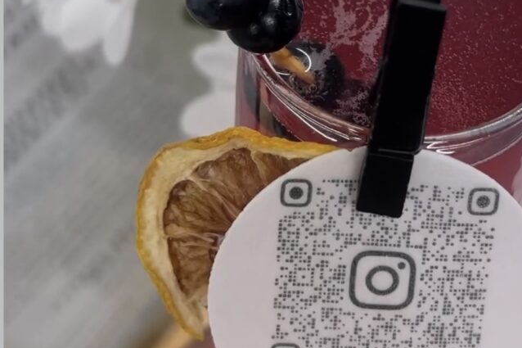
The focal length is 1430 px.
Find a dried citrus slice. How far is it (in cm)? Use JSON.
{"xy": [203, 208], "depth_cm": 30.4}
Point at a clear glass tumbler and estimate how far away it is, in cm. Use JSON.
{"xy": [472, 48], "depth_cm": 34.0}
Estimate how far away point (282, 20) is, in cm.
28.5
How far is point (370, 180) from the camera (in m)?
0.287
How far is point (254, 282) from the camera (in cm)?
30.0
